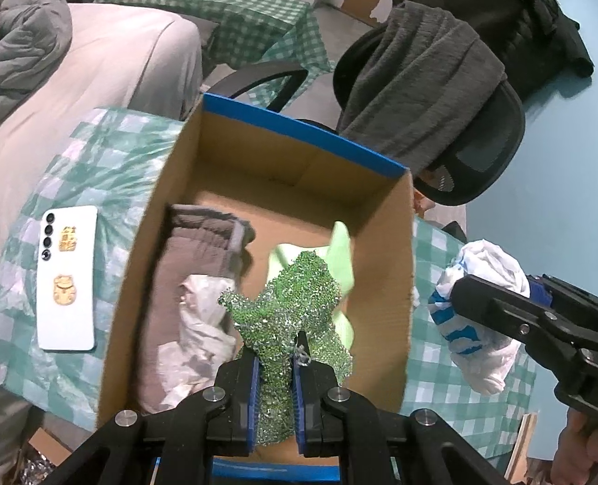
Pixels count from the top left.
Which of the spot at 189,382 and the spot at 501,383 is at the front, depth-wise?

the spot at 501,383

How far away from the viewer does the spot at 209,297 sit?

0.214 meters

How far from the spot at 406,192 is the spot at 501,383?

0.209 meters

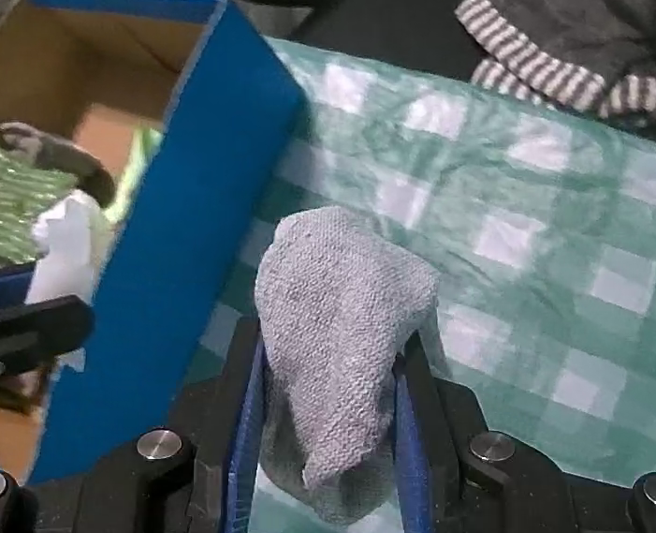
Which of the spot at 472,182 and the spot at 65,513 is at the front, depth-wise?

the spot at 65,513

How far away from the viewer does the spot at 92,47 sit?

0.443 meters

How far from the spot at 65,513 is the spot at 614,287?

0.293 meters

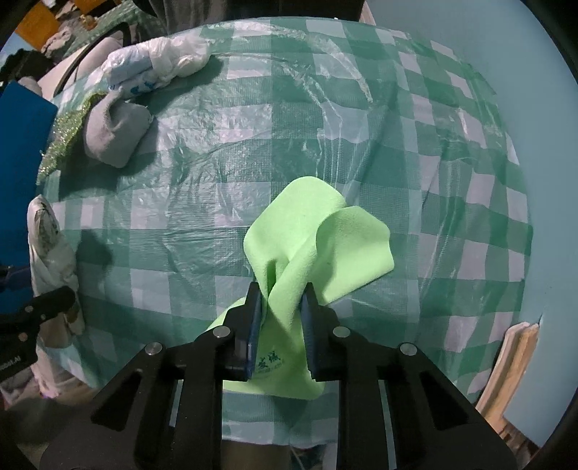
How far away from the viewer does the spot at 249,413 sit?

0.128 meters

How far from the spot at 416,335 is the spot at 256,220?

0.136 meters

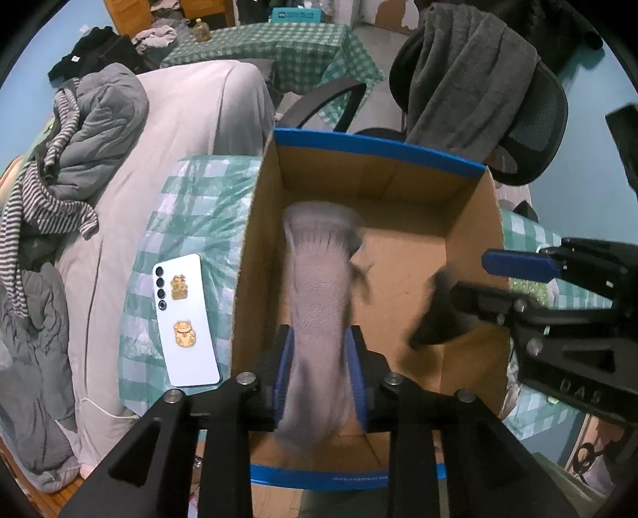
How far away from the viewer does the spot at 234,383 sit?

0.078 meters

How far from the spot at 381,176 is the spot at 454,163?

0.083 meters

